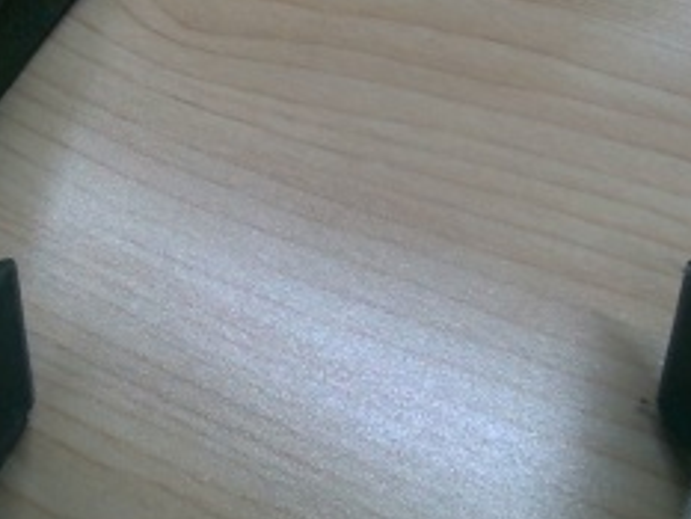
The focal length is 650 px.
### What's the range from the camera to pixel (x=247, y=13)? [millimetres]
The depth is 128 millimetres.

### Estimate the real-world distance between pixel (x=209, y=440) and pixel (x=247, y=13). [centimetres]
Just about 8.4 centimetres.

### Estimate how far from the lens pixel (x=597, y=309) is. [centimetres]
Its depth is about 10.6 centimetres.

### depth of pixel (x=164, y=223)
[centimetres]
Around 10.6 centimetres.

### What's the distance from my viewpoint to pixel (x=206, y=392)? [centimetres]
Somewhere near 9.5 centimetres.

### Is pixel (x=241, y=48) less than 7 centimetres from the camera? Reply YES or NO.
NO

